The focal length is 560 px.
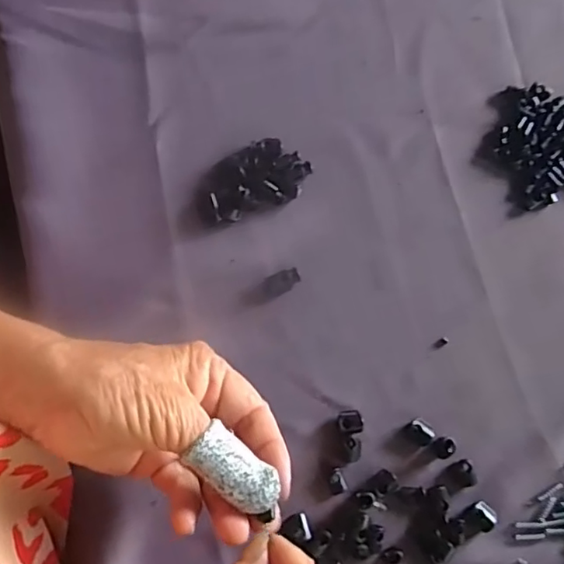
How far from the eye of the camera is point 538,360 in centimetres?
34.0

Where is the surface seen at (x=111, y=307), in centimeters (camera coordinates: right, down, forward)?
(-10.2, 1.5, 33.5)

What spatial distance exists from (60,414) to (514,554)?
0.837 feet

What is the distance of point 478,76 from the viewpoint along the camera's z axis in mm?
386

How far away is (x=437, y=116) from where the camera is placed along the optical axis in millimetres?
379

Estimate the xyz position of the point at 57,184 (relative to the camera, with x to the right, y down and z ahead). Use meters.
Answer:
(-0.141, -0.061, 0.351)

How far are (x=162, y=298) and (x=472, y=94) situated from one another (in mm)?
249

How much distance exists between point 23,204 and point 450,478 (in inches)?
11.96

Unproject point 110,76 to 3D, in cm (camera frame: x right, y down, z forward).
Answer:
(-11.4, -13.6, 37.1)

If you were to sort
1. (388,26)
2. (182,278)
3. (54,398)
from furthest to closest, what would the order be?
(388,26) > (182,278) > (54,398)

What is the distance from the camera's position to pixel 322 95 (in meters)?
0.381

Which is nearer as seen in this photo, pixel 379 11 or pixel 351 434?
pixel 351 434

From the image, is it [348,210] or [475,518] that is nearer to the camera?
[475,518]

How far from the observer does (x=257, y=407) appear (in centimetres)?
27.8

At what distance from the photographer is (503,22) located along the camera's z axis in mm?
397

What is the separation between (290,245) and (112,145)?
0.436ft

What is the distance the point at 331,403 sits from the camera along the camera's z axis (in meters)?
0.330

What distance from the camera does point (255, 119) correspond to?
0.373m

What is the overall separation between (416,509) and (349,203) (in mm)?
186

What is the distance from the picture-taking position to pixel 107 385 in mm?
241

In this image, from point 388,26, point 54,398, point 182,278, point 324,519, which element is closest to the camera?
point 54,398

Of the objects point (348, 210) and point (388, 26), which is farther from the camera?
point (388, 26)

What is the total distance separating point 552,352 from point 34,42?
38.9cm
